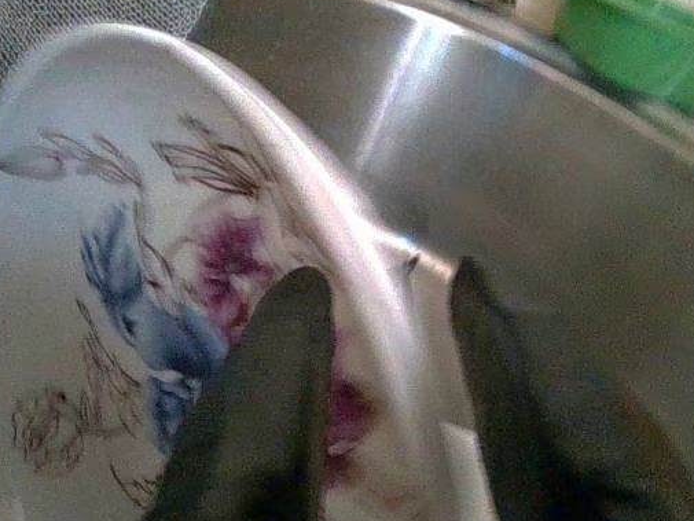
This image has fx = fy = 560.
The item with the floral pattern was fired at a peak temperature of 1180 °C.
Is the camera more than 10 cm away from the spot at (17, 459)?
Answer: Yes
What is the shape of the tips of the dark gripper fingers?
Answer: Rounded and tapered
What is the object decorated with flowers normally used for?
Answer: It is normally used for serving or holding food.
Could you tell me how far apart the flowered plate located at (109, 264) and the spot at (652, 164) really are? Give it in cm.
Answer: It comes to 29.7 cm.
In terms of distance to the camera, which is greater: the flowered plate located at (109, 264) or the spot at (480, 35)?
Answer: It's the spot at (480, 35).
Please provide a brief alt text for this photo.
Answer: Gripper at the rim of a floral plate beside shiny metal
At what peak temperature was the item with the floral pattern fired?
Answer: 1180 °C
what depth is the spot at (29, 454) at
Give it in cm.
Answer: It's about 19.7 cm away.
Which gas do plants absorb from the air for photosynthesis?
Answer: Carbon dioxide
